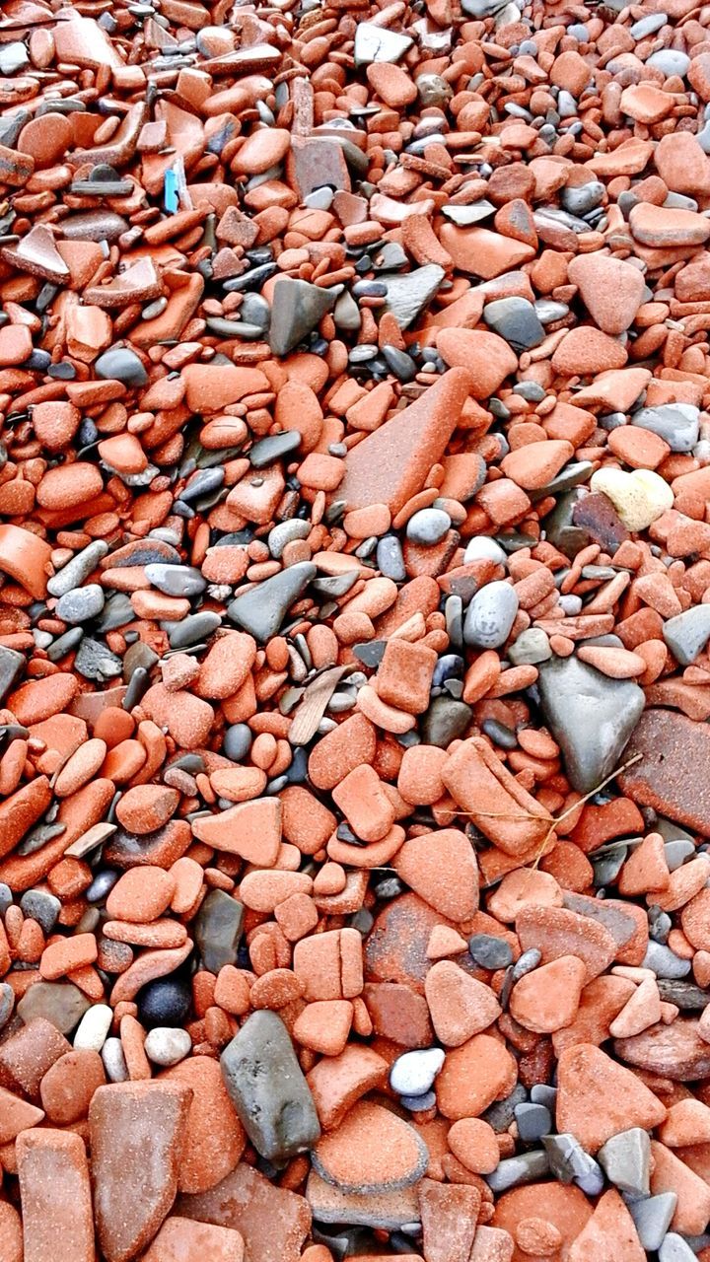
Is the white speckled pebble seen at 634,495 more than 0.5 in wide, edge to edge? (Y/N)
Y
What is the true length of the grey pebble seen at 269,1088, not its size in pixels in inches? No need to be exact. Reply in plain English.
Roughly 3 in.
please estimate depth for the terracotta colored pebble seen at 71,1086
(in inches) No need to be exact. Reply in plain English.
That's 26 in.
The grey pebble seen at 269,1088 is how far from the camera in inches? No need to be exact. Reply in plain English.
I'd say 26 in.
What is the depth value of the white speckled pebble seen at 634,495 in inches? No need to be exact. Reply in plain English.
Maybe 33 in.
